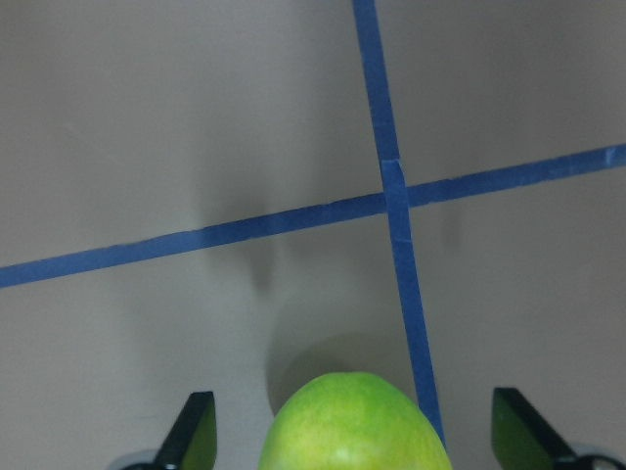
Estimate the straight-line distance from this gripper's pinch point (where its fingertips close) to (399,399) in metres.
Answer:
0.045

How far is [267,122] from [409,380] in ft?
0.471

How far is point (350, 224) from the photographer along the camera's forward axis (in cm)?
21.6

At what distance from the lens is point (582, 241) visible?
216mm

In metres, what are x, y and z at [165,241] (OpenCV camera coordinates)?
(-0.072, 0.002, 0.218)

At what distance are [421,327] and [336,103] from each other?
0.376 feet

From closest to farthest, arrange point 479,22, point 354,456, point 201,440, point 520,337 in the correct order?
point 201,440 → point 354,456 → point 479,22 → point 520,337

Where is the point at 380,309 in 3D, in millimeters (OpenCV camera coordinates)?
(32, 36, 222)

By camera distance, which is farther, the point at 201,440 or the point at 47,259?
the point at 47,259

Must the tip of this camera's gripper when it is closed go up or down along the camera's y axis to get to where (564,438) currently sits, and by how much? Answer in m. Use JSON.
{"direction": "down", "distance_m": 0.046}

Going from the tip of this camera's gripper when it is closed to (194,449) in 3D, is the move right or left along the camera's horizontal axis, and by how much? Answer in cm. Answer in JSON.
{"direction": "left", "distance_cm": 4.5}

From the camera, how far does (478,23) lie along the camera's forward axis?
200 mm

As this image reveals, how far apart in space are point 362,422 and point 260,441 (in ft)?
0.265

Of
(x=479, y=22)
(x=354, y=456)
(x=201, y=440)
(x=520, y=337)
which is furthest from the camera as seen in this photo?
(x=520, y=337)

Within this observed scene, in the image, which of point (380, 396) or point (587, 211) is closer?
point (380, 396)

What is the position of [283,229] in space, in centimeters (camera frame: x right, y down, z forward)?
(-1.5, -0.3, 21.7)

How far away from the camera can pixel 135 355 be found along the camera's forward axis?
0.228 m

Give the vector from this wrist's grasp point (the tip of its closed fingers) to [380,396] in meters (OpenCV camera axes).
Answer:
(0.015, 0.009, 0.030)

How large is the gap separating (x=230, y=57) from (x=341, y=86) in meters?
0.052

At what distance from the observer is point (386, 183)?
0.696 ft

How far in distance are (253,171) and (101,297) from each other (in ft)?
0.321

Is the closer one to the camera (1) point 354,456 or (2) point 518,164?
(1) point 354,456

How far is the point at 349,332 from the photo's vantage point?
0.736ft

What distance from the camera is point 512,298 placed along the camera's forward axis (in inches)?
8.68

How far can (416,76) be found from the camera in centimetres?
20.4

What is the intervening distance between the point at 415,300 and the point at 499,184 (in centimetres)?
6.7

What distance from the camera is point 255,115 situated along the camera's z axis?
0.682ft
